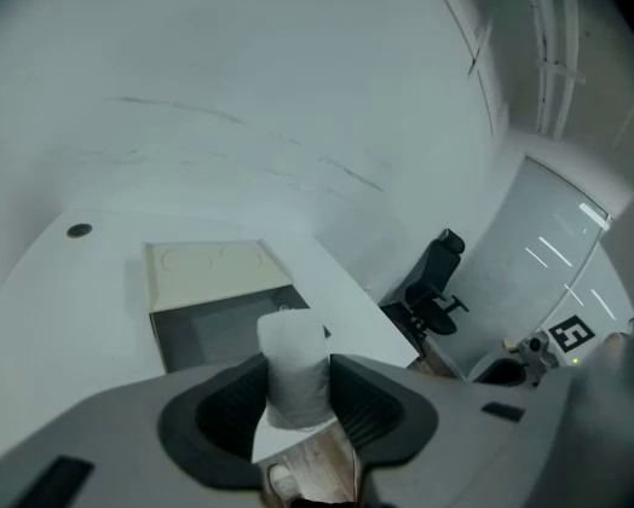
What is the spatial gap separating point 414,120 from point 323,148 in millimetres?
516

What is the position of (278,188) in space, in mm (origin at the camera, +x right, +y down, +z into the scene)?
(-124, -223, 586)

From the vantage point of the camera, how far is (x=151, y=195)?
1.213 ft

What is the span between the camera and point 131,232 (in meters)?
0.307

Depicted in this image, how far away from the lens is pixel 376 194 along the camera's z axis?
2.850ft

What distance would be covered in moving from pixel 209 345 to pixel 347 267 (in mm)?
983

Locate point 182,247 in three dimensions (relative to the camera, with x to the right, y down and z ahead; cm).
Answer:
(-22.9, -1.5, 26.2)

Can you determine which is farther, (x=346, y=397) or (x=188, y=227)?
(x=188, y=227)

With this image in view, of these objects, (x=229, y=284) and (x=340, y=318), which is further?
(x=340, y=318)

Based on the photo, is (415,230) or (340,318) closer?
(340,318)

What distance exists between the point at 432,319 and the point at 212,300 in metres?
1.904

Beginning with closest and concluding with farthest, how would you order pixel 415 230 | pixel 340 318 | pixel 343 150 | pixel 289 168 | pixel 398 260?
pixel 340 318 → pixel 289 168 → pixel 343 150 → pixel 415 230 → pixel 398 260

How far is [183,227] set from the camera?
41.7 centimetres

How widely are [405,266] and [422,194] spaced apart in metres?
0.840

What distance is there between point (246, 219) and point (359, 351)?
51.9 cm

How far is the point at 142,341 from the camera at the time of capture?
16.8 centimetres

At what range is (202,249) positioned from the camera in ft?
0.935

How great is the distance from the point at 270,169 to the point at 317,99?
0.265m

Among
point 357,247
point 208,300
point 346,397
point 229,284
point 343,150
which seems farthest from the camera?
point 357,247

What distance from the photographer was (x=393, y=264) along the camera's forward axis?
4.996 feet

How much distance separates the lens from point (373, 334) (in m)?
0.420

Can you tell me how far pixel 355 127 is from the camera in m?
0.596

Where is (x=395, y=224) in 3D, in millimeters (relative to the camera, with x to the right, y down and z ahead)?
(498, -192, 1131)
